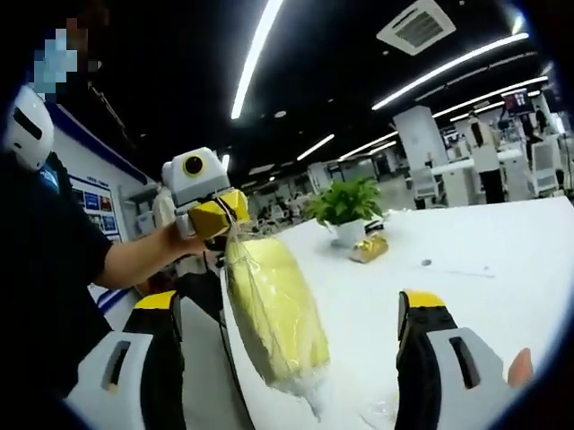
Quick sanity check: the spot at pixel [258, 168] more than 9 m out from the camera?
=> no
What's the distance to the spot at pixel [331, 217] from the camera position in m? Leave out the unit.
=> 0.85
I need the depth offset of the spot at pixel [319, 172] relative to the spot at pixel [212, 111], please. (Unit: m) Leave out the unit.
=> 2.76
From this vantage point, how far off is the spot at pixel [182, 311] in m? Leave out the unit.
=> 0.39
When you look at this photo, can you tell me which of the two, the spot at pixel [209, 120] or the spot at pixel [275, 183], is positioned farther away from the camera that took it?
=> spot at pixel [275, 183]
